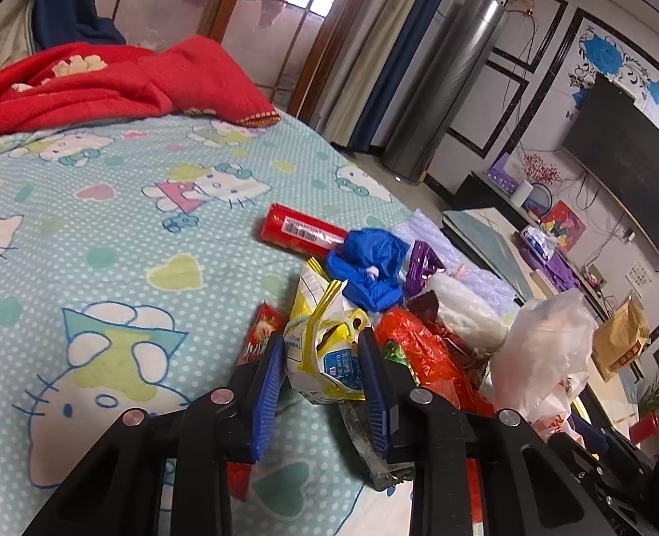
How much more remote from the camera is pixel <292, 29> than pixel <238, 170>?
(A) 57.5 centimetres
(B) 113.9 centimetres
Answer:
B
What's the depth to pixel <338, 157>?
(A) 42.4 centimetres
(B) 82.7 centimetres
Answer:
A
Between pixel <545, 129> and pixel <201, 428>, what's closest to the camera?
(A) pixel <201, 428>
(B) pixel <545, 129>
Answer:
A
